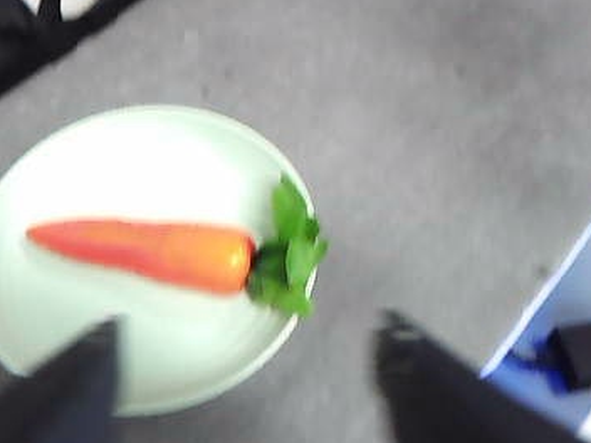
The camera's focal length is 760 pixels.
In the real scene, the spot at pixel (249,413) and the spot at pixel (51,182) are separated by 7 in, point to point.
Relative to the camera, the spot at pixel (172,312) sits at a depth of 17 in.
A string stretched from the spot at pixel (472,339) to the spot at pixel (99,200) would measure 10 in.
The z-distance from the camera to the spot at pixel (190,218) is 19 in.
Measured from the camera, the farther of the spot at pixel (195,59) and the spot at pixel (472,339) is the spot at pixel (195,59).
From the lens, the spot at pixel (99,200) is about 19 in away.
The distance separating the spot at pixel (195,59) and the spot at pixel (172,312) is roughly 8 in.
